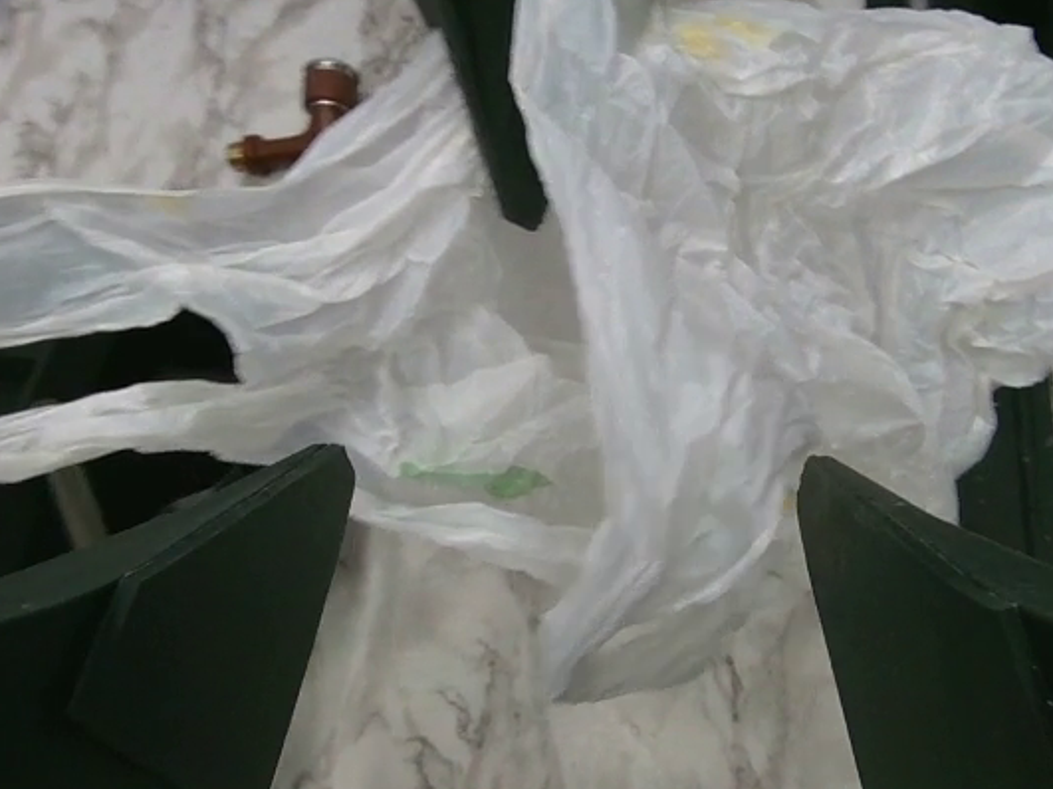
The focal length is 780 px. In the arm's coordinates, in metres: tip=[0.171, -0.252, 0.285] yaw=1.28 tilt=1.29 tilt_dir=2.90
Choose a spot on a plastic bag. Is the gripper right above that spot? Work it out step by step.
Plastic bag: pixel (823, 230)
Going straight down, the gripper lands at: (685, 626)
Offset right in the image: about 0.064 m
Offset up in the image: about 0.091 m
Image right, in the arm's axes = (cos(yaw), sin(yaw)) = (cos(1.28), sin(1.28)) = (0.287, 0.958)
Image up, in the arm's axes = (-sin(yaw), cos(yaw)) = (-0.958, 0.287)
Move = offset right * image right + offset up * image up = 0.064 * (0.287, 0.958) + 0.091 * (-0.958, 0.287) = (-0.069, 0.087) m
New position = tip + move = (0.171, -0.252) + (-0.069, 0.087) = (0.102, -0.165) m
Distance to move = sqrt((-0.069)^2 + 0.087^2) = 0.111 m
Lined up (within 0.02 m)? 0.111 >= 0.02, so no
